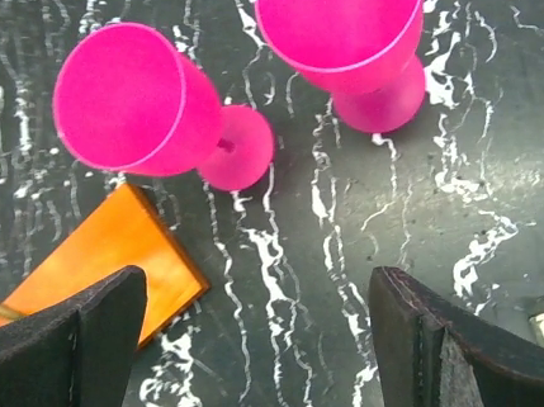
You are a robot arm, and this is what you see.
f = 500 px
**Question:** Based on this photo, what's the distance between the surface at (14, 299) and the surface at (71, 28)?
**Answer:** Approx. 26.9 cm

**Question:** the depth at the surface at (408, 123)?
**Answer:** Approx. 38.7 cm

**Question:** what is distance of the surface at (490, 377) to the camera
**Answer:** Approx. 6.7 cm

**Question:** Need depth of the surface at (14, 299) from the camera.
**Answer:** Approx. 46.9 cm

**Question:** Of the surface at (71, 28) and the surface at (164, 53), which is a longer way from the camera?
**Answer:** The surface at (71, 28)

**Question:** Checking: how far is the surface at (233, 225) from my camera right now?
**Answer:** Approx. 42.7 cm

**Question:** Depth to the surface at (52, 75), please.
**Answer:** Approx. 50.2 cm

